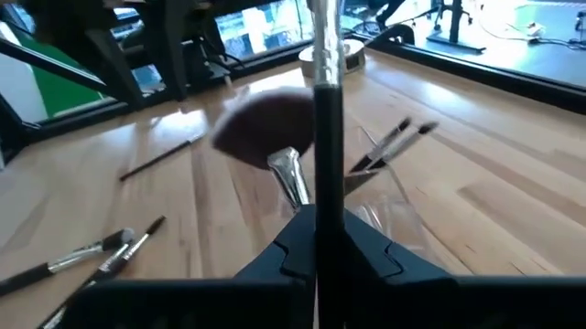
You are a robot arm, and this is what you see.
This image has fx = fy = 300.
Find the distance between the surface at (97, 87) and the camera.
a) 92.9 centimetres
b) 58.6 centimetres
b

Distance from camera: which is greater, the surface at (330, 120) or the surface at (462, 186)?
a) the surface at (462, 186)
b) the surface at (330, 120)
a

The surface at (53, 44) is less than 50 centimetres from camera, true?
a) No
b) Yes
b

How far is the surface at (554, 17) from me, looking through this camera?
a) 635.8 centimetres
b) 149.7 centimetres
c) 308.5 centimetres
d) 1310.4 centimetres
c

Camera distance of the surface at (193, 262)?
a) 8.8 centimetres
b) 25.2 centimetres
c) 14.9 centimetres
b

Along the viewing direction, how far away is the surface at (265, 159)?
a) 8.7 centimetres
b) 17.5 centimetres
b

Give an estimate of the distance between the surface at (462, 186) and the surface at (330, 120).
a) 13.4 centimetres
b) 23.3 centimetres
b

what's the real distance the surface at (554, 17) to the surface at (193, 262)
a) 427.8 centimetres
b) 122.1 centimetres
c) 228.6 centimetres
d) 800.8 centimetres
a

